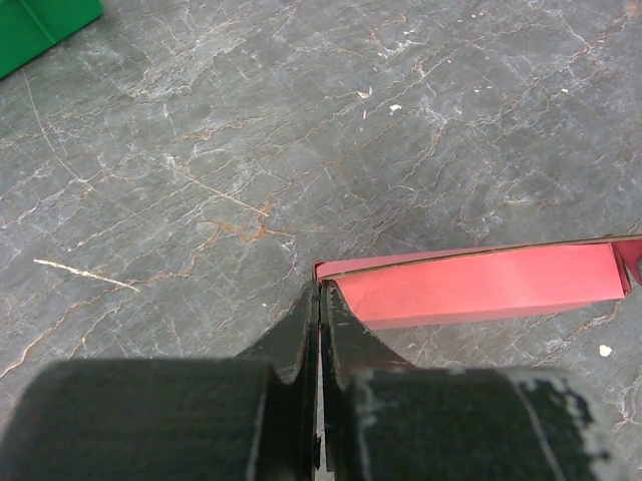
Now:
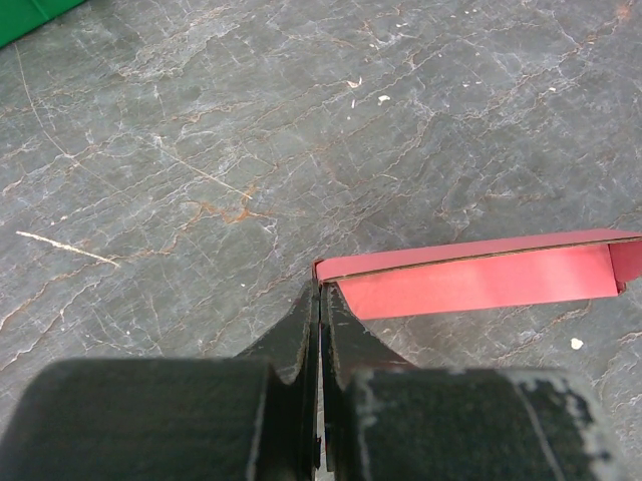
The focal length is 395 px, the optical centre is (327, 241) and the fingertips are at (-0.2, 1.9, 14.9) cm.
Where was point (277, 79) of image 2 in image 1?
[286, 93]
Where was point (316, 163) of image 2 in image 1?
[331, 177]
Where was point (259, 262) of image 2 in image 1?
[279, 280]
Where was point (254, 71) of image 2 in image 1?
[263, 86]
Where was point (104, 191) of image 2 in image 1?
[119, 215]
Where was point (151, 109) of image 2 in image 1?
[162, 129]
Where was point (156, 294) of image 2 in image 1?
[178, 317]
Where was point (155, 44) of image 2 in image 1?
[163, 63]
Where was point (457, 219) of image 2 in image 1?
[477, 228]
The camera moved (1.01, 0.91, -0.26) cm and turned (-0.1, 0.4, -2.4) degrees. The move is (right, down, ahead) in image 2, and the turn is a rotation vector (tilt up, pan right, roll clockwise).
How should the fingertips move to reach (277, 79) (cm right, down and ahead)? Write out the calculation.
Same point in image 1: (286, 93)
Lens distortion: small, but the shift is too small to rely on once the turn is undone
Depth: about 28.8 cm
Right of the camera = (x - centre x) * depth / focal length = (277 - 327) * 28.8 / 395 = -3.6 cm
Down from the camera = (y - centre y) * depth / focal length = (79 - 241) * 28.8 / 395 = -11.8 cm
Offset = (right, down, depth) - fingertips = (-3.6, -11.8, 28.8) - (-0.2, 1.9, 14.9) = (-3.4, -13.7, 13.9) cm
Is that point where the fingertips would close? no
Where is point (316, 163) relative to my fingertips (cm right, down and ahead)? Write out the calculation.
Same point in image 1: (331, 177)
Lens distortion: small
Corrected for the turn = (331, 177) rotated by (0.1, -0.4, 2.4) degrees = (331, 176)
Shift in x = 331 - 316 = 15 px
Pixels from centre = 331 - 327 = 4 px
Depth = (focal length * move right - pixels from centre * move ahead) / shift = (395 * 1.01 - 4 * (-0.26)) / 15 = (398.95 - (-1.04)) / 15 = 399.99 / 15 = 26.7 cm
Right of the camera = (x - centre x) * depth / focal length = (316 - 327) * 26.7 / 395 = -0.7 cm
Down from the camera = (y - centre y) * depth / focal length = (163 - 241) * 26.7 / 395 = -5.3 cm
Offset = (right, down, depth) - fingertips = (-0.7, -5.3, 26.7) - (-0.2, 1.9, 14.9) = (-0.5, -7.2, 11.8) cm
Is that point where the fingertips would close? no
